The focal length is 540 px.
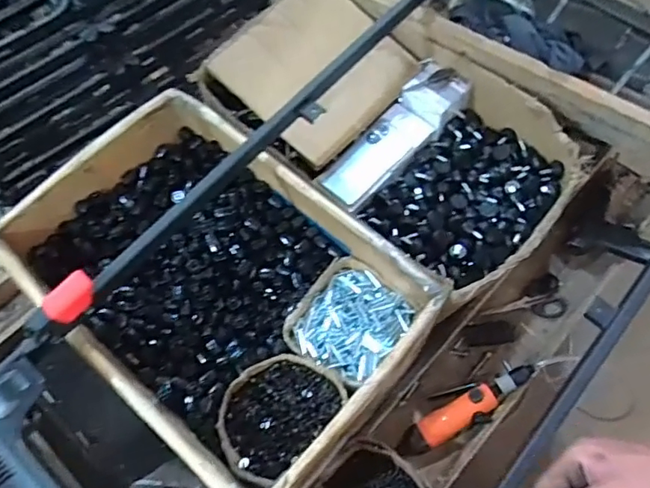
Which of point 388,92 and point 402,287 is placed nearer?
point 402,287

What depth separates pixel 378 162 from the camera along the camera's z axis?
0.894m

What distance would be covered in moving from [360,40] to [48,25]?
906 millimetres

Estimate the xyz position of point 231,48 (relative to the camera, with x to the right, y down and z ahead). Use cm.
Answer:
(-15.5, -32.5, 89.9)

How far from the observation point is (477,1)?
0.887 metres

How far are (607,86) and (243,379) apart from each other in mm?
703

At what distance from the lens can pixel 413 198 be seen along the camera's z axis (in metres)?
0.861

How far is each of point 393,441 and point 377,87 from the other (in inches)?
22.18

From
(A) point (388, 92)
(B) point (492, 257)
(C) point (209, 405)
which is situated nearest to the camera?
(C) point (209, 405)

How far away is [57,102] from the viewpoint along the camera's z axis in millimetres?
1478

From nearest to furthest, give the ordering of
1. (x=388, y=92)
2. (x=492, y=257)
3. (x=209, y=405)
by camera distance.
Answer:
(x=209, y=405)
(x=492, y=257)
(x=388, y=92)

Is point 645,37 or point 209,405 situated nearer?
point 209,405

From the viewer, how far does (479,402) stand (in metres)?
0.762

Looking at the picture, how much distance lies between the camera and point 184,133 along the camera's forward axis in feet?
2.910

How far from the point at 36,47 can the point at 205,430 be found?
1.085m

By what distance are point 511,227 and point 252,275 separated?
1.326 ft

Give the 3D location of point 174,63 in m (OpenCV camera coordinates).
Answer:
(-0.498, -0.596, 1.794)

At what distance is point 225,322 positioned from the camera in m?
0.778

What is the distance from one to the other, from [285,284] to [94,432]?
39.1 cm

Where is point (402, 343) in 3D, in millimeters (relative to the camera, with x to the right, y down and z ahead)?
(93, 120, 651)

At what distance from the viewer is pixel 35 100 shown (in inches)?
55.40

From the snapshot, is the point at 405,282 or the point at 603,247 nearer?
the point at 405,282

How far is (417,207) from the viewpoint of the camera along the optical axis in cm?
85.6
